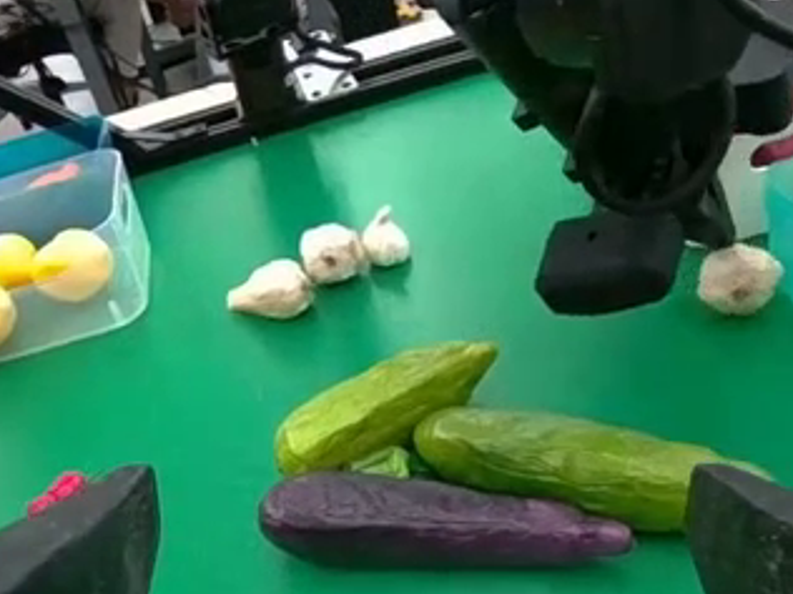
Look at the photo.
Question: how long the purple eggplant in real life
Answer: It comes to about 168 millimetres.

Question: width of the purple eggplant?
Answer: Probably around 38 millimetres.

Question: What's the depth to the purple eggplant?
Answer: Maybe 377 millimetres.

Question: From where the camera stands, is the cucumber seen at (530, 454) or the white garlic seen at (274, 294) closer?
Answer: The cucumber is nearer the lens.

